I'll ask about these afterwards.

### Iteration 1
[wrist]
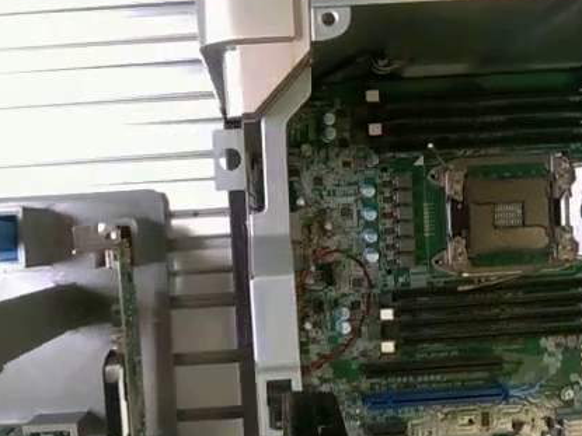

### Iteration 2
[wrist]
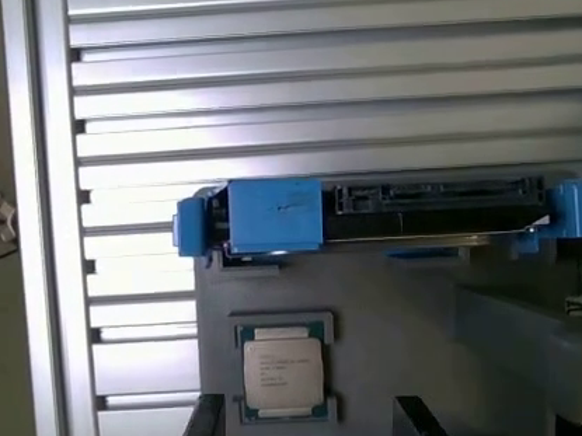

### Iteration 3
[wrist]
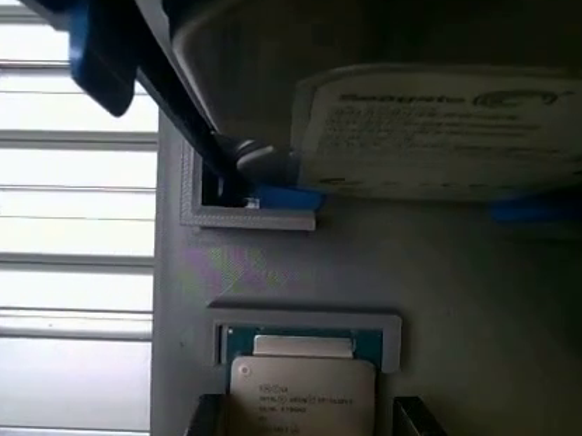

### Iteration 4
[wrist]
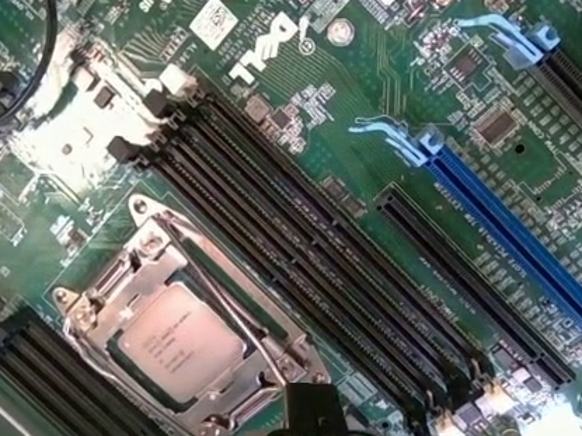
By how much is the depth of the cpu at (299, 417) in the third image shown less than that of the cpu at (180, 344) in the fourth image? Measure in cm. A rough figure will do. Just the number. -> 5
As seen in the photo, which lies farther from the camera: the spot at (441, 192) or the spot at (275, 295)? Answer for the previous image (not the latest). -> spot at (275, 295)
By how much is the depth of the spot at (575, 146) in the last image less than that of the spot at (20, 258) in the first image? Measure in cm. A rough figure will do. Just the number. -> 15
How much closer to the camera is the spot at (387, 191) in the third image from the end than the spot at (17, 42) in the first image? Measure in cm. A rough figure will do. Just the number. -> 21
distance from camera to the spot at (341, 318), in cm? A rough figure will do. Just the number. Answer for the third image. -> 16
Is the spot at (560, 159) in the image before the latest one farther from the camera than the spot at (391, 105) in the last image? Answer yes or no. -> No.
